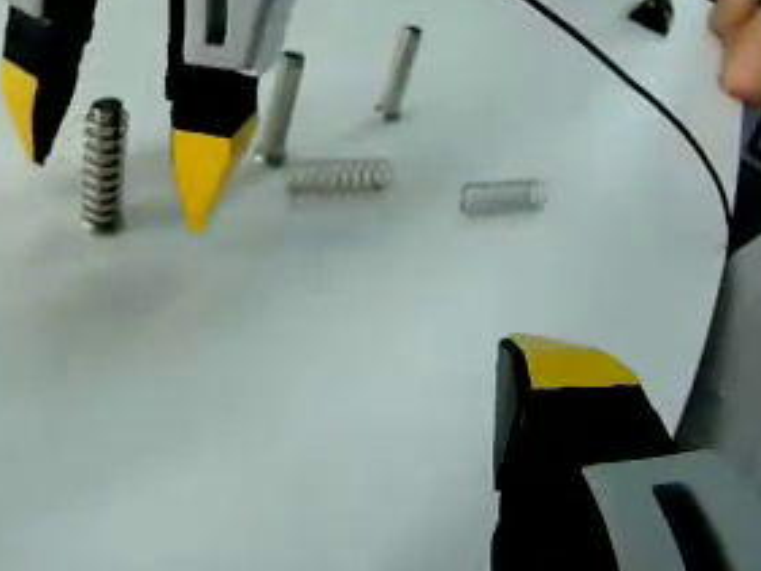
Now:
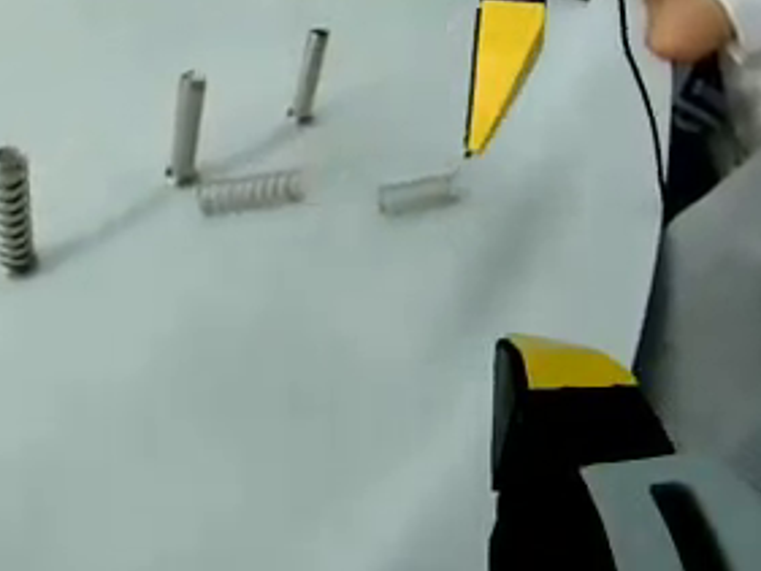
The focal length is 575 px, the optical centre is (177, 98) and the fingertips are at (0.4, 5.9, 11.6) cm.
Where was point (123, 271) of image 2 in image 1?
[208, 240]
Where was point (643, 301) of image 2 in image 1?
[704, 331]
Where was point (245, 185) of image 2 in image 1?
[332, 169]
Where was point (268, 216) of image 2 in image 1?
[353, 203]
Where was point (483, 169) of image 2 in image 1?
[562, 178]
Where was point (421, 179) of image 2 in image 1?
[502, 182]
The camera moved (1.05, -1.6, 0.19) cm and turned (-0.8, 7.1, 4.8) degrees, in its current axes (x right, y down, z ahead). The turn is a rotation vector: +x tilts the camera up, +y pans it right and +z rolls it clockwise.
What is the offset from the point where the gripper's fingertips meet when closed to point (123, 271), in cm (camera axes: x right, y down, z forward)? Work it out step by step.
In image 1: (208, 240)
Lens distortion: small
Corrected for the turn = (208, 240) rotated by (0.8, -7.1, -4.8) degrees = (148, 231)
Shift in y = 231 − 271 = -40 px
Pixels from centre = 231 − 98 = 133 px
Depth = (focal length × move down − pixels from centre × move ahead) / shift = (575 × (-1.6) − 133 × 0.19) / (-40) = (-920 − 25.27) / (-40) = -945.27 / (-40) = 23.6 cm
Right of the camera ≈ -2.3 cm
Down from the camera ≈ 7.4 cm
From the fingertips = (right, down, depth) − fingertips = (-2.3, 7.4, 23.6) − (0.4, 5.9, 11.6) = (-2.7, 1.5, 12.0) cm
If I closed now, would that point be between the fingertips? no
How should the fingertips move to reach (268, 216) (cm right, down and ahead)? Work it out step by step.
In image 1: (353, 203)
Lens distortion: small
Corrected for the turn = (353, 203) rotated by (0.8, -7.1, -4.8) degrees = (285, 180)
Shift in y = 180 − 216 = -36 px
Pixels from centre = 180 − 98 = 82 px
Depth = (focal length × move down − pixels from centre × move ahead) / shift = (575 × (-1.6) − 82 × 0.19) / (-36) = (-920 − 15.58) / (-36) = -935.58 / (-36) = 26.0 cm
Right of the camera ≈ 4.2 cm
Down from the camera ≈ 5.5 cm
From the fingertips = (right, down, depth) − fingertips = (4.2, 5.5, 26.0) − (0.4, 5.9, 11.6) = (3.8, -0.4, 14.4) cm
If I closed now, would that point be between the fingertips? no
